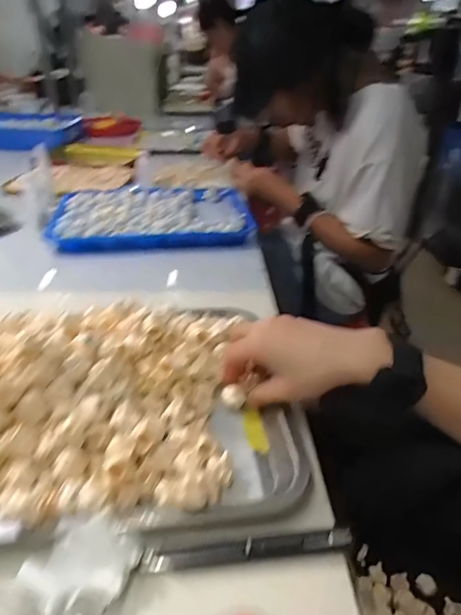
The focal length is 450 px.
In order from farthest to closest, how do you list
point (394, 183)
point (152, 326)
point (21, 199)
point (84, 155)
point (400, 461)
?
point (84, 155)
point (394, 183)
point (21, 199)
point (400, 461)
point (152, 326)

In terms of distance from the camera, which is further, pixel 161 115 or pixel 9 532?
pixel 161 115

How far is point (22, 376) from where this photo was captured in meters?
0.33

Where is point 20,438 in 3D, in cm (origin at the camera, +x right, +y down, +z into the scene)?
(-14.7, 9.1, 31.3)

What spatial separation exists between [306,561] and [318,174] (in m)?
0.79

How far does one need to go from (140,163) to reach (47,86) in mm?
710

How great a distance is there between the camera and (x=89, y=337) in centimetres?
35.6

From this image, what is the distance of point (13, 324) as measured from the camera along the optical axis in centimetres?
40.7

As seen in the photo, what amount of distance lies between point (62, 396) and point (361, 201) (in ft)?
2.59

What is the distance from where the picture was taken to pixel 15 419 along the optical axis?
320 mm

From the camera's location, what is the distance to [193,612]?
0.845 ft

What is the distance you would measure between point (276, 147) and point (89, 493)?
1.01 metres

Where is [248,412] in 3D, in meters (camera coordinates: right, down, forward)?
(0.015, 0.092, 0.391)

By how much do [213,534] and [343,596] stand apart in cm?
8.5

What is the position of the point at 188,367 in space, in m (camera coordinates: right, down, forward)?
(-0.036, 0.052, 0.391)

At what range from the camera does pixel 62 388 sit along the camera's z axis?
33.6 cm

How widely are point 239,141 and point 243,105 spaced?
0.16 metres

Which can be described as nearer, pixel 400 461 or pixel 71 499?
pixel 71 499

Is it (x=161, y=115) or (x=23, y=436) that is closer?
(x=23, y=436)

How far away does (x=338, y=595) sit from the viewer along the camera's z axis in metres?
0.27

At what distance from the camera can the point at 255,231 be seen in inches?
28.32

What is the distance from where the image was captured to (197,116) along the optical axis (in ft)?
5.98

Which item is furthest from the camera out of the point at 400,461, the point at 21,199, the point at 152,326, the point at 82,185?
the point at 82,185
